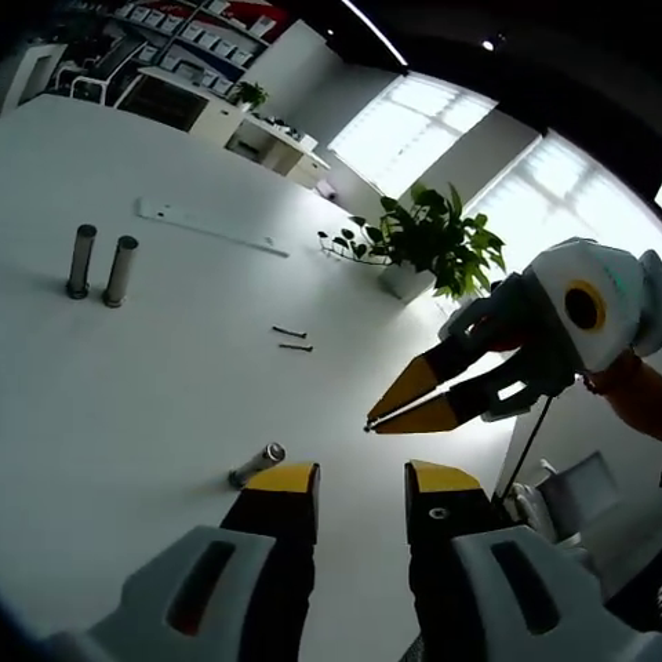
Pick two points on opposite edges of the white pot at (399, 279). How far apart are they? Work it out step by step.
Real span: about 11.8 cm
Edge pixels: (393, 265), (421, 293)
Span in the image = sqrt((421 - 393)^2 + (293 - 265)^2) = 40 px
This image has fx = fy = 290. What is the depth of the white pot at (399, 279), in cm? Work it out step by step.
Depth = focal length * real span / span in the image = 290 * 11.8 / 40 = 85.5 cm
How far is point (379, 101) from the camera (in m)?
3.260
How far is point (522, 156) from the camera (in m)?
2.099
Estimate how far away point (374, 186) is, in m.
3.096
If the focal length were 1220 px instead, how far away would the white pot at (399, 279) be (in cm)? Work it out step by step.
Depth = focal length * real span / span in the image = 1220 * 11.8 / 40 = 359.9 cm
